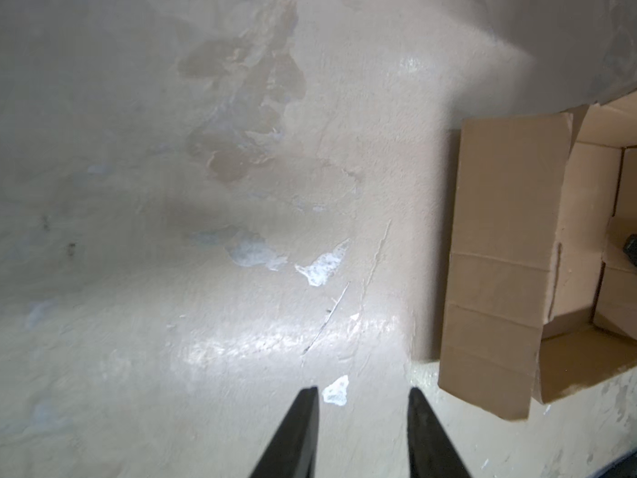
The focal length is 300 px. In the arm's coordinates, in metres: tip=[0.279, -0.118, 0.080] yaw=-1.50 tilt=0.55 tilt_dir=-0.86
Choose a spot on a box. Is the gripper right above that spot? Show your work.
Box: pixel (578, 178)
Where the gripper would land: (297, 320)
Gap right in the picture ≈ 0.227 m
Gap up in the picture ≈ 0.067 m
Picture right, in the arm's axes = (cos(yaw), sin(yaw)) = (cos(-1.50), sin(-1.50)) = (0.071, -0.997)
Picture up, in the arm's axes = (-sin(yaw), cos(yaw)) = (0.997, 0.071)
Move = gap right · picture right + gap up · picture up = 0.227 · (0.071, -0.997) + 0.067 · (0.997, 0.071) = (0.083, -0.222) m
New position = tip + move = (0.279, -0.118) + (0.083, -0.222) = (0.362, -0.340) m
Distance to move = √(0.083² + (-0.222)²) = 0.237 m
Lined up (within 0.02 m)? 0.237 ≥ 0.02, so no
